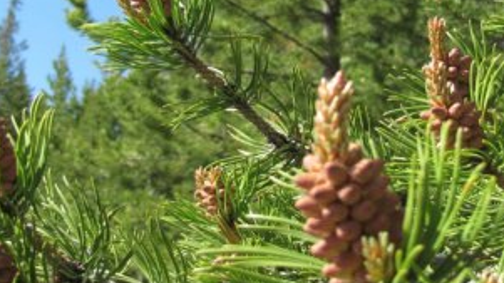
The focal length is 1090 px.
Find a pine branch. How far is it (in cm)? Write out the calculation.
Position in the image: (235, 97)
Edge pixels: (169, 34), (300, 156)
Apparent size = √((300 − 169)² + (156 − 34)²) = 179 px
Actual size ≈ 8.9 cm
Distance = focal length × actual size ÷ apparent size = 1090 × 8.9 ÷ 179 = 54.2 cm
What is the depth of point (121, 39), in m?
0.518
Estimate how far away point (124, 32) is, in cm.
51.4
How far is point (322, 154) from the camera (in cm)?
34.6
